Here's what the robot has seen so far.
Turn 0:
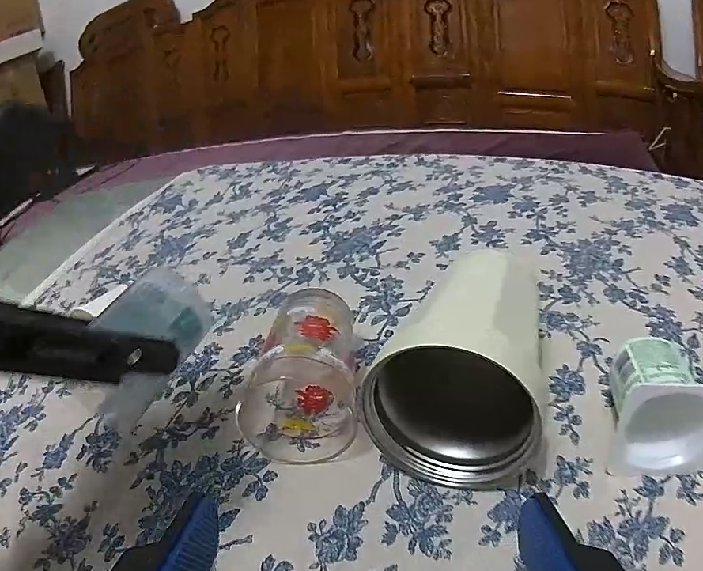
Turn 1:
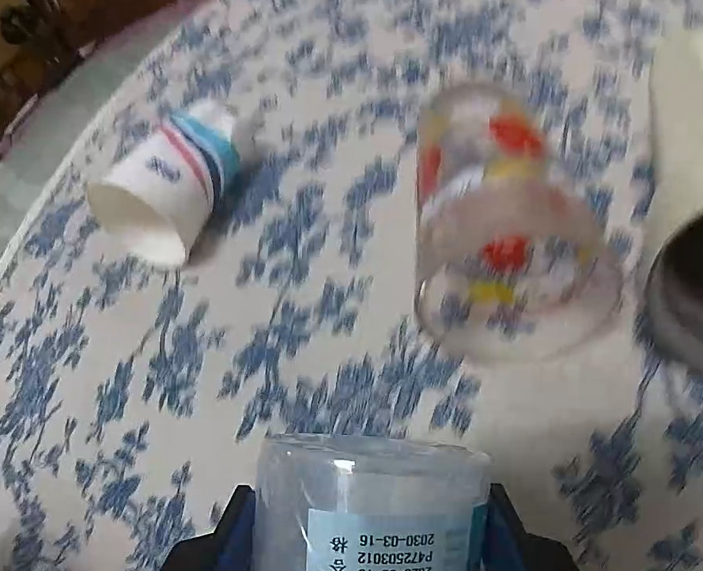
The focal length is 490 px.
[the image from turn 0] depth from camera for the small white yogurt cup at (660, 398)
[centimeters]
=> 20.2 centimetres.
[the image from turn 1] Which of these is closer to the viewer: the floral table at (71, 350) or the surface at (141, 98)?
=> The floral table at (71, 350).
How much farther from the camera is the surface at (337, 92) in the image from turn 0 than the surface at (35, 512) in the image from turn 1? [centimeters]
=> 116.4 centimetres.
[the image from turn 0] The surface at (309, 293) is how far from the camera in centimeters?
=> 32.7 centimetres.
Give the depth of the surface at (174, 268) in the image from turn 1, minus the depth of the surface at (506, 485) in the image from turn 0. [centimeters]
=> 4.0 centimetres.
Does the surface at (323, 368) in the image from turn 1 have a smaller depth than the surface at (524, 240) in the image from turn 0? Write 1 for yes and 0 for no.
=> 1
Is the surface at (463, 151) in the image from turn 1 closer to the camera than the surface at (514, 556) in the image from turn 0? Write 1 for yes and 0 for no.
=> 1
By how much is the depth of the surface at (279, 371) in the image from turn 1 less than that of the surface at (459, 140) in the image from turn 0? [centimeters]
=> 93.2 centimetres.
